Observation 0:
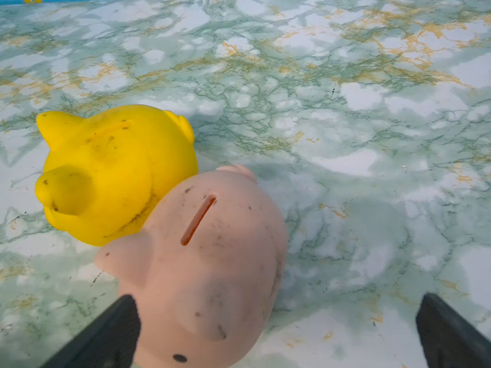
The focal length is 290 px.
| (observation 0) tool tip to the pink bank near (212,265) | 0.063 m. |
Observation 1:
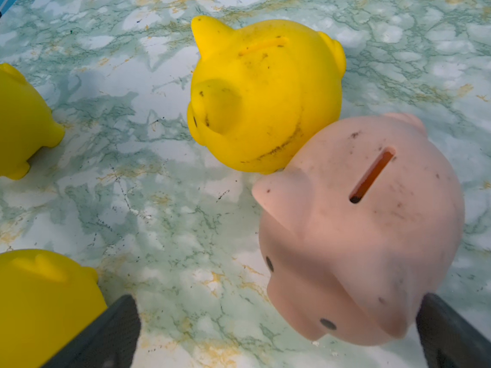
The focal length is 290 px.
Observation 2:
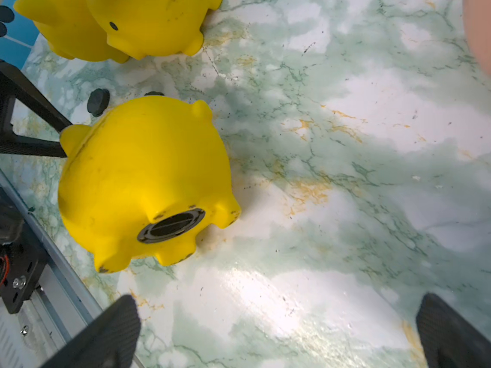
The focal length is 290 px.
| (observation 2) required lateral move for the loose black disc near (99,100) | Left. |
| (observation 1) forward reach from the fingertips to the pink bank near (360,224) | 0.032 m. |
